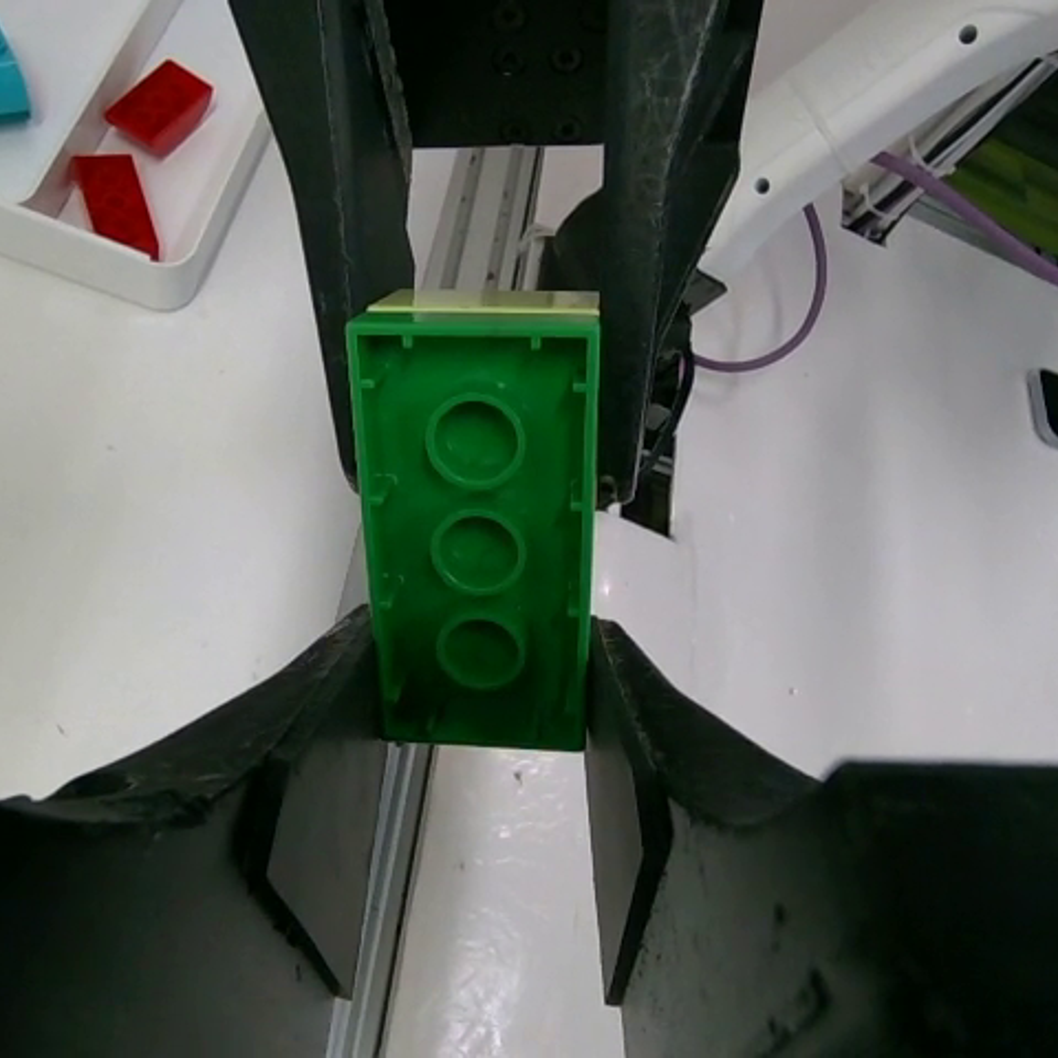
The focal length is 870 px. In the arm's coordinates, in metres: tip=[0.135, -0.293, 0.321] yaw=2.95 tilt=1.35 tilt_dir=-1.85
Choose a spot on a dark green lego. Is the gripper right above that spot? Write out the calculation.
Dark green lego: at (472, 386)
Going straight down, the gripper lands at: (485, 633)
Offset right in the picture: about -0.016 m
Offset up in the picture: about 0.019 m
Picture right, in the arm's axes = (cos(yaw), sin(yaw)) = (cos(2.95), sin(2.95)) = (-0.982, 0.190)
Picture up, in the arm's axes = (-sin(yaw), cos(yaw)) = (-0.190, -0.982)
Move = offset right * picture right + offset up * picture up = -0.016 * (-0.982, 0.190) + 0.019 * (-0.190, -0.982) = (0.012, -0.022) m
Goal = tip + move = (0.135, -0.293) + (0.012, -0.022) = (0.147, -0.315) m
Distance to move = sqrt(0.012^2 + (-0.022)^2) = 0.025 m
Lined up (within 0.02 m)? 0.025 >= 0.02, so no
